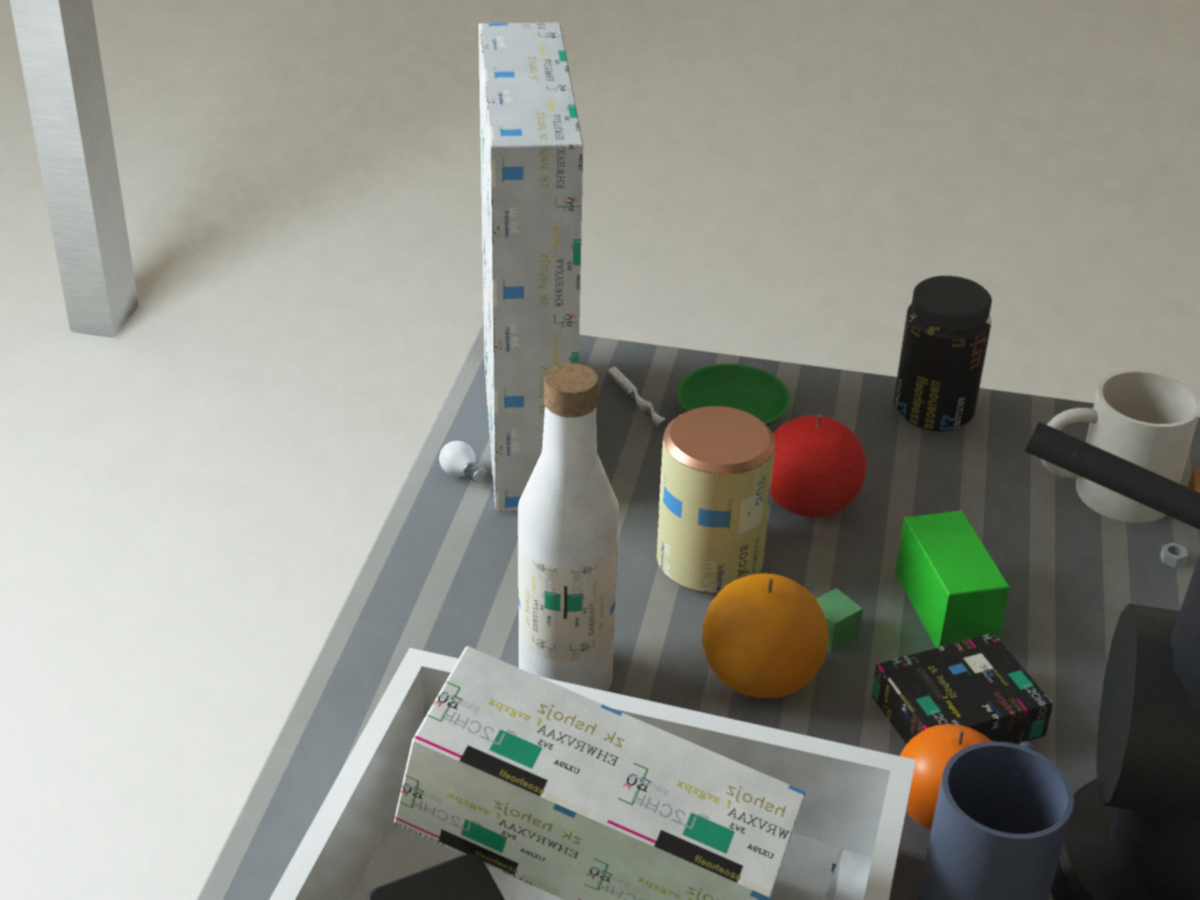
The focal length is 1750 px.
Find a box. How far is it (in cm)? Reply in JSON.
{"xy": [963, 692], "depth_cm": 108.3}
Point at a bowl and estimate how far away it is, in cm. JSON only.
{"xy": [735, 390], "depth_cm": 138.9}
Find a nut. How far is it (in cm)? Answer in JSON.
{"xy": [1174, 555], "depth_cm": 122.9}
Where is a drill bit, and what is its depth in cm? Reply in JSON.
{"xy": [634, 395], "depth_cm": 137.2}
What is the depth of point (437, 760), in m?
0.87
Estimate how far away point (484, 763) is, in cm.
86.8
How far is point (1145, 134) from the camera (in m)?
3.23
